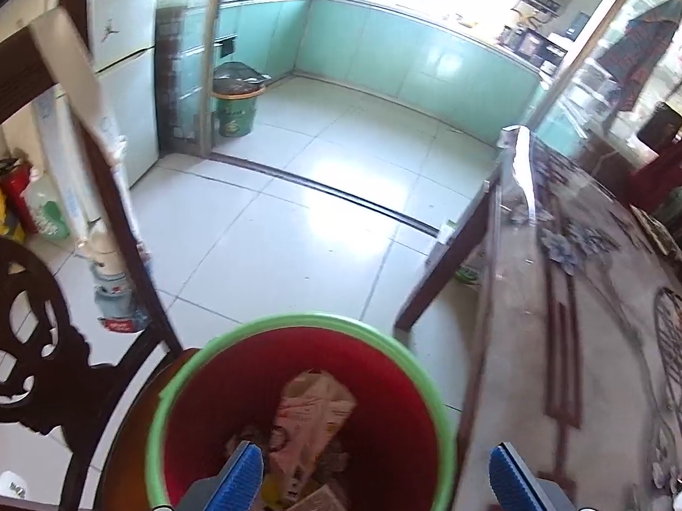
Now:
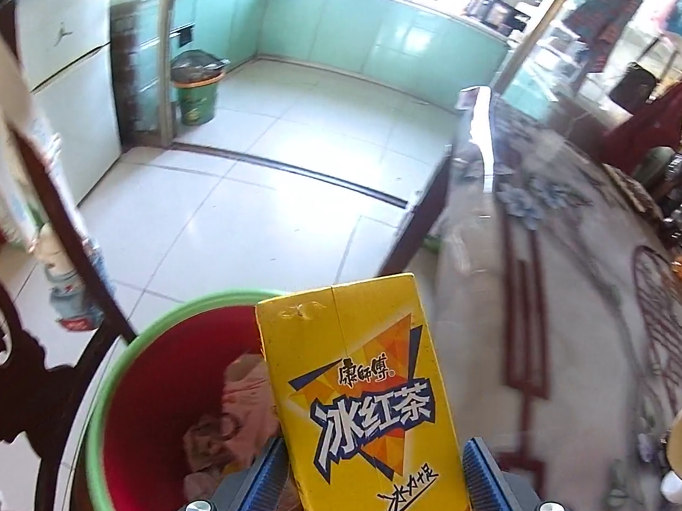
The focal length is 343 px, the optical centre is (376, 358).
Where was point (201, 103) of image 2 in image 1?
[240, 116]
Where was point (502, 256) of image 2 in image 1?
[544, 299]
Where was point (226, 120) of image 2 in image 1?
[263, 135]
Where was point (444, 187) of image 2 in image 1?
[483, 224]
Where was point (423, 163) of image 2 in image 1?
[456, 193]
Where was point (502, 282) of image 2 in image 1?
[544, 323]
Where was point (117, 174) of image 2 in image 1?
[153, 178]
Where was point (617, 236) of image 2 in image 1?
[641, 279]
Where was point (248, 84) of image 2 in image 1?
[286, 100]
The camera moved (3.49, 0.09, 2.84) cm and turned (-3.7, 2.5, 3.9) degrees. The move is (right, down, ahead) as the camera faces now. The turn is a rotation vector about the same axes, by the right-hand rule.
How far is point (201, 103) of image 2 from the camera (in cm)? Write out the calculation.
In image 1: (240, 116)
Lens distortion: too large to triangulate
Estimated depth ≈ 113.8 cm
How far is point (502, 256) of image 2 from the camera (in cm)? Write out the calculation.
In image 1: (544, 299)
Lens distortion: too large to triangulate
Estimated depth ≈ 25.9 cm
